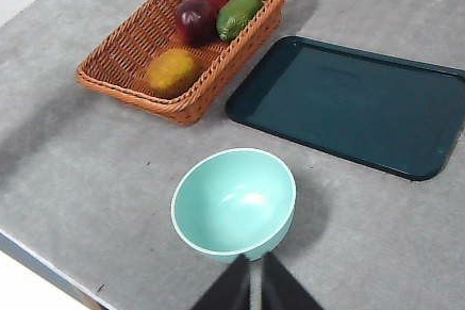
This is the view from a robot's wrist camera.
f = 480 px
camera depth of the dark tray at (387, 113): 544 mm
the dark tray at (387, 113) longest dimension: 271 mm
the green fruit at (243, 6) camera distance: 643 mm
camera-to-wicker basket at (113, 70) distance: 660 mm
